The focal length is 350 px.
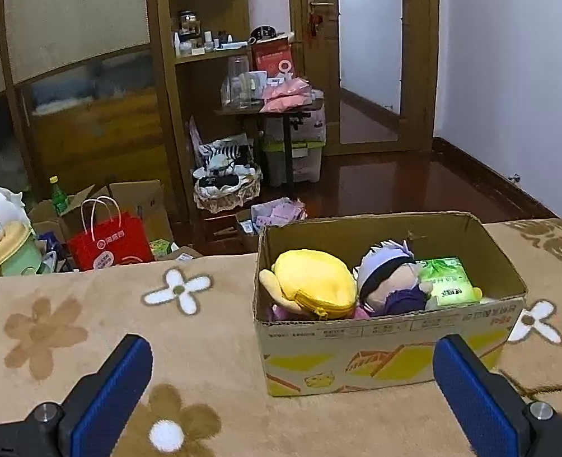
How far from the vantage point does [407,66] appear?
1.831m

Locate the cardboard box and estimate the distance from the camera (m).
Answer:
(388, 356), 0.272 m

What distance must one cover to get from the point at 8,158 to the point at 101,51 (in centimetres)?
74.4

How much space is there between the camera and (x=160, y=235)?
1.239 metres

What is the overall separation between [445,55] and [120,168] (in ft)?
6.442

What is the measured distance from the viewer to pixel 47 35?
3.137 feet

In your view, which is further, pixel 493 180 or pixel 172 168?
pixel 493 180

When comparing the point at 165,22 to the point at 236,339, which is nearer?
the point at 236,339

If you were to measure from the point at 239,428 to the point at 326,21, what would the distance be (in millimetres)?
1922

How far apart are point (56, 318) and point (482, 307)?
522mm

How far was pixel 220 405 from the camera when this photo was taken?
0.300m

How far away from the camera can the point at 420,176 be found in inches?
71.99

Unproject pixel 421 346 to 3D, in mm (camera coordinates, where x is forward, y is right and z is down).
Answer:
(267, 121, 101)

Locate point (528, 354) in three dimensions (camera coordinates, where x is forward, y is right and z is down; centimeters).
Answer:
(29.7, 27.8, 14.1)

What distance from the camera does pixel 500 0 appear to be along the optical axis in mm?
1190

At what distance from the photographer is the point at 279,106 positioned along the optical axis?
1.116m

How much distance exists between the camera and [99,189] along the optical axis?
132.6 cm

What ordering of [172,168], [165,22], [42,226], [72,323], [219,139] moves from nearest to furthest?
[72,323] < [42,226] < [165,22] < [172,168] < [219,139]
